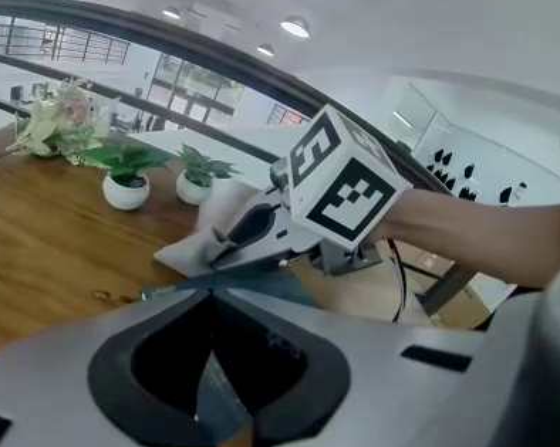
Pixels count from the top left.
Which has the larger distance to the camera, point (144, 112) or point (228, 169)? Point (144, 112), by depth.
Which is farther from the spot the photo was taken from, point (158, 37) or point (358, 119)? Point (358, 119) lies farther out.
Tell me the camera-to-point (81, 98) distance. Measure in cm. Point (81, 98) sits about 20.9cm away.
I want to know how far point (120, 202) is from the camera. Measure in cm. Maybe 21.5cm.
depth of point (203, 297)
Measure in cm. I'd estimate 9.7cm.
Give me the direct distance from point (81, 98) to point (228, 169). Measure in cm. I get 28.4cm.
